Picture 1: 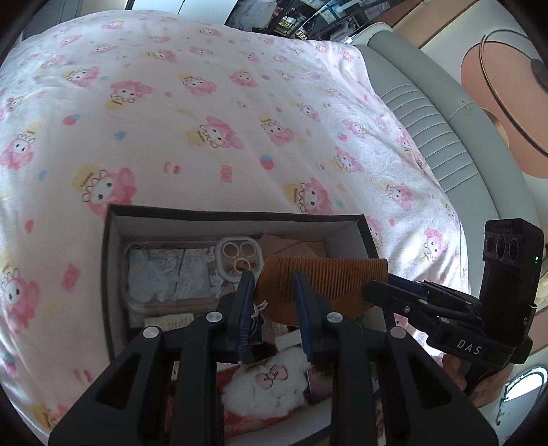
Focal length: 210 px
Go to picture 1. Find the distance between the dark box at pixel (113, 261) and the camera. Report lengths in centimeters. Close to 13.8 cm.
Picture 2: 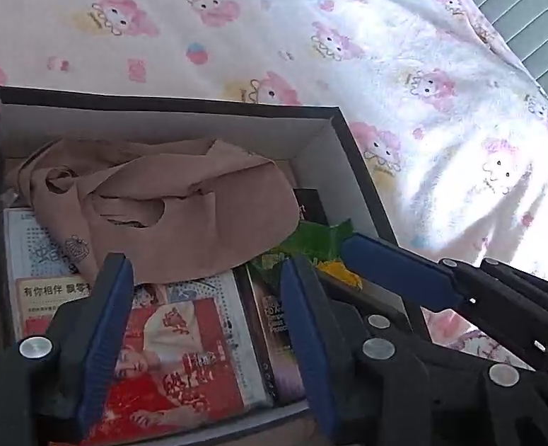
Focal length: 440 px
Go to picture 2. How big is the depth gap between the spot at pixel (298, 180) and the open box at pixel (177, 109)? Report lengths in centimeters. Around 13.9 cm, I think.
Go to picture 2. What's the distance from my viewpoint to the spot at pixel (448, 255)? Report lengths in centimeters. Roughly 50.9 cm.
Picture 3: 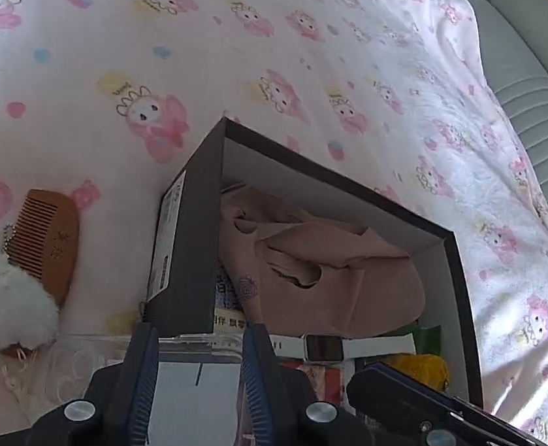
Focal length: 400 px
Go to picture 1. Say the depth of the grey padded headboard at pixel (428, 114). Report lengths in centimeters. 62.8 cm from the camera.
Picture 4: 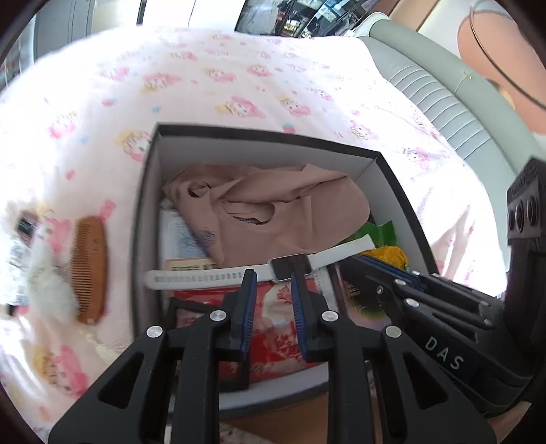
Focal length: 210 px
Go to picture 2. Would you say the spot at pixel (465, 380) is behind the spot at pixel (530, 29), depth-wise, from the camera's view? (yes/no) no
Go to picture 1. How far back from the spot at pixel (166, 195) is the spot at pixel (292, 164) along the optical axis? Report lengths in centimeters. Around 15.2 cm deeper.
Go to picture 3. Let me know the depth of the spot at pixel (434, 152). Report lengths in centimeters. The depth is 70.3 cm.
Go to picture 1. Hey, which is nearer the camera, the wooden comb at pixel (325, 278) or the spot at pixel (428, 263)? It's the wooden comb at pixel (325, 278).
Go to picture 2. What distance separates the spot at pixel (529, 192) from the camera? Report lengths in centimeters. 53.4 cm or so.
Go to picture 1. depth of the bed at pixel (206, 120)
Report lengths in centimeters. 33.3 cm, roughly.
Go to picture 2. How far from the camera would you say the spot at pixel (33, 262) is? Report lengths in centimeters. The depth is 26.6 cm.
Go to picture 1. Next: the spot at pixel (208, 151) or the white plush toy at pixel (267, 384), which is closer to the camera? The nearer one is the white plush toy at pixel (267, 384).
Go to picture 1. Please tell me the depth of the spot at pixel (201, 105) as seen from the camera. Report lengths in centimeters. 34.3 cm from the camera.
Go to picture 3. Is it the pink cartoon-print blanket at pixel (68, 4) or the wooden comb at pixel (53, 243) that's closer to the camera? The wooden comb, I think.
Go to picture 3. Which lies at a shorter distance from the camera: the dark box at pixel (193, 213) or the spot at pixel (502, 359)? The closer one is the dark box at pixel (193, 213).
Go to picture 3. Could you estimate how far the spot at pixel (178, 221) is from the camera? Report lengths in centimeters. The spot at pixel (178, 221) sits about 27.1 cm away.
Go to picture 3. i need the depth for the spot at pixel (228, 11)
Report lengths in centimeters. About 52.9 cm.
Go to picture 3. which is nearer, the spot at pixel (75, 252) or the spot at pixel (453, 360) The spot at pixel (75, 252) is nearer the lens.
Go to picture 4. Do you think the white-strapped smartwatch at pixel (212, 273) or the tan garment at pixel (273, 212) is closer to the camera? The white-strapped smartwatch is closer.
